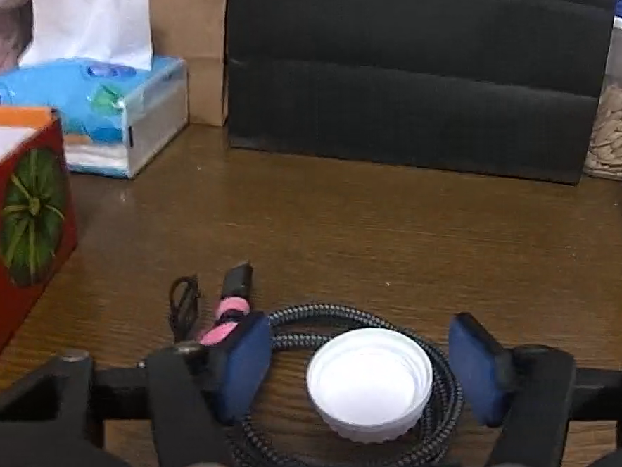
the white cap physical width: 4.0 centimetres
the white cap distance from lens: 15.8 centimetres
